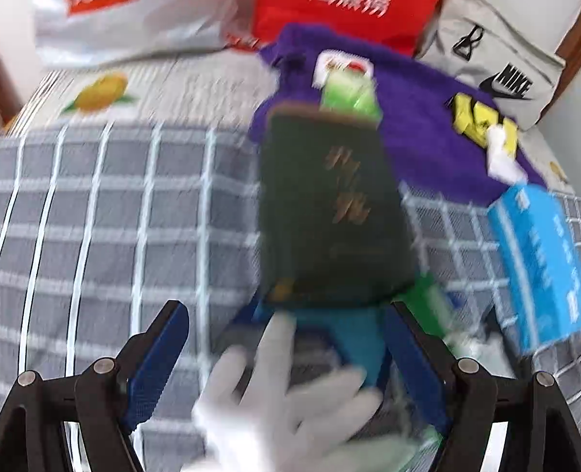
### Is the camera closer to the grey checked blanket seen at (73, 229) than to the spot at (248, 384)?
No.

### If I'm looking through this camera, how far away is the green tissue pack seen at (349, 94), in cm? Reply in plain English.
The green tissue pack seen at (349, 94) has a depth from the camera of 24.8 cm.

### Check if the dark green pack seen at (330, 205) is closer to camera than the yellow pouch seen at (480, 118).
Yes.

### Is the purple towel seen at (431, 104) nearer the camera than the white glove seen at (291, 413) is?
No.

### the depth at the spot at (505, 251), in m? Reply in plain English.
The spot at (505, 251) appears at a camera distance of 0.243 m.

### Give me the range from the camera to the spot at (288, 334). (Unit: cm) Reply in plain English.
The spot at (288, 334) is at a depth of 16.4 cm.

